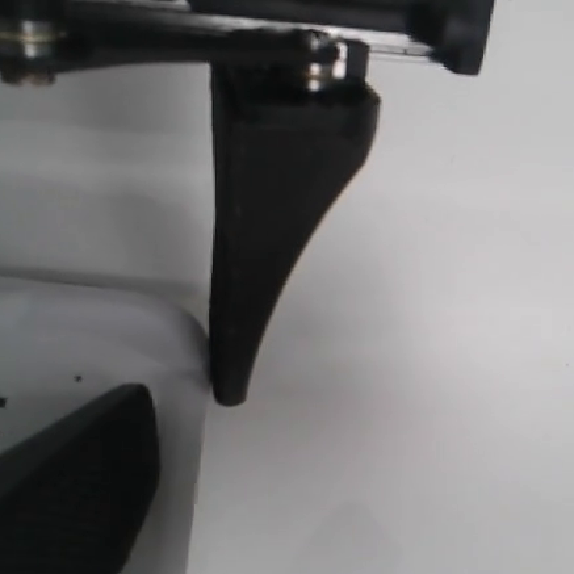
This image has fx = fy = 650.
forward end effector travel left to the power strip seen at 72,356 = 0.019m.
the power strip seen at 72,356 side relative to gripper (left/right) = Left.
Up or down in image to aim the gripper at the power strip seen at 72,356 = Up.
